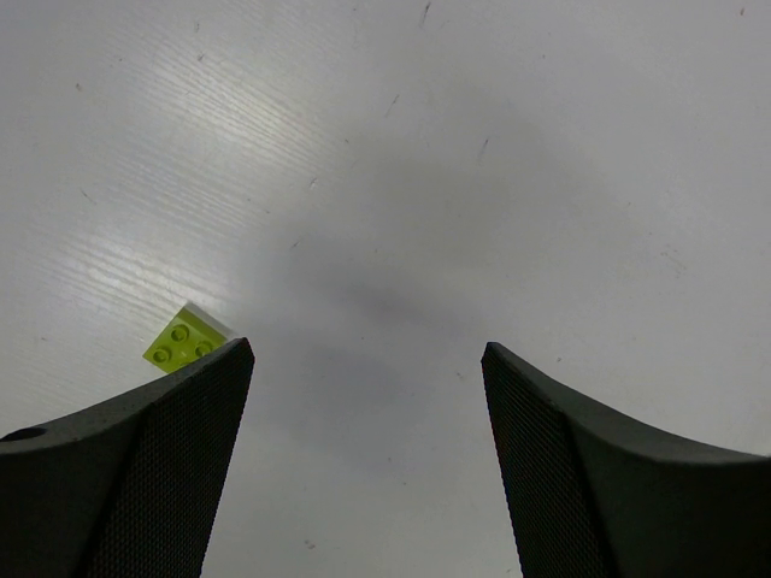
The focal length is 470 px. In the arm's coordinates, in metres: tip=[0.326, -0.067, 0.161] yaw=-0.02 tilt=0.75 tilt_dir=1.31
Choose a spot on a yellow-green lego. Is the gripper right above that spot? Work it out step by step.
Yellow-green lego: pixel (188, 337)
Where the gripper would land: (323, 281)
Gap right in the image ≈ -0.078 m
Gap up in the image ≈ -0.029 m
Image right, in the arm's axes = (cos(yaw), sin(yaw)) = (cos(-0.02), sin(-0.02)) = (1.000, -0.020)
Image up, in the arm's axes = (-sin(yaw), cos(yaw)) = (0.020, 1.000)
Move = gap right · image right + gap up · image up = -0.078 · (1.000, -0.020) + (-0.029) · (0.020, 1.000) = (-0.079, -0.027) m
Goal = tip + move = (0.326, -0.067) + (-0.079, -0.027) = (0.247, -0.094) m
Length of the move = √((-0.079)² + (-0.027)²) = 0.083 m
Lined up (within 0.02 m)? 0.083 ≥ 0.02, so no
